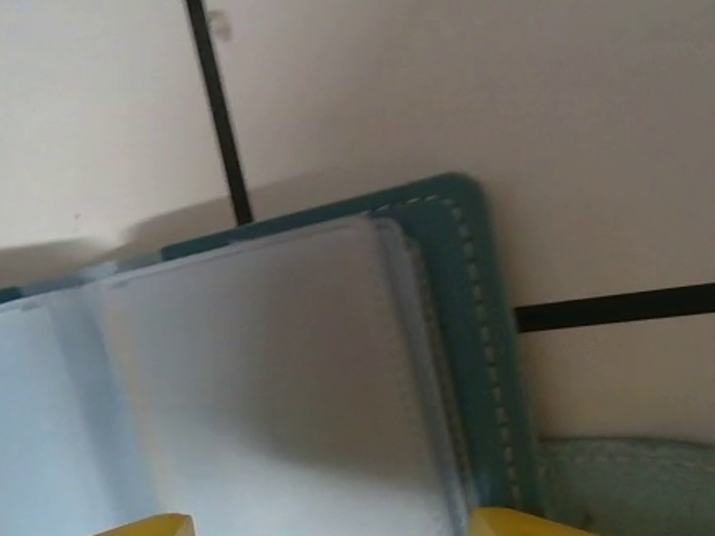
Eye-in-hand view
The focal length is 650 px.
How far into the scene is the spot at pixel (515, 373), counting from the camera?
I'd say 0.094 metres.
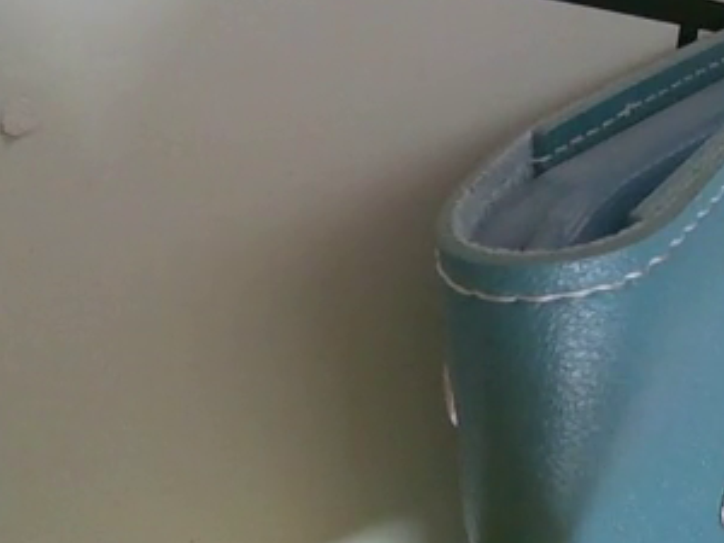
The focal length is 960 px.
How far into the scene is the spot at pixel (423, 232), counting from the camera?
I'd say 0.101 metres.
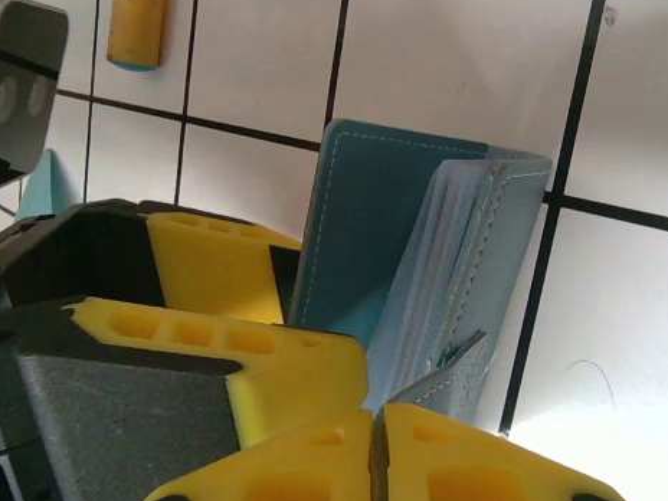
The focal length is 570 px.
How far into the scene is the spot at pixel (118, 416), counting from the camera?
I'd say 0.104 metres.
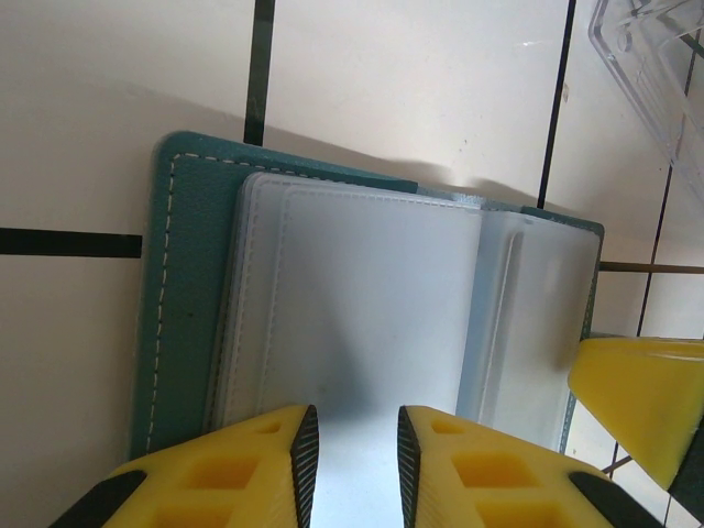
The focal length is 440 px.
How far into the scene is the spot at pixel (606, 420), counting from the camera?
I'd say 0.126 metres.
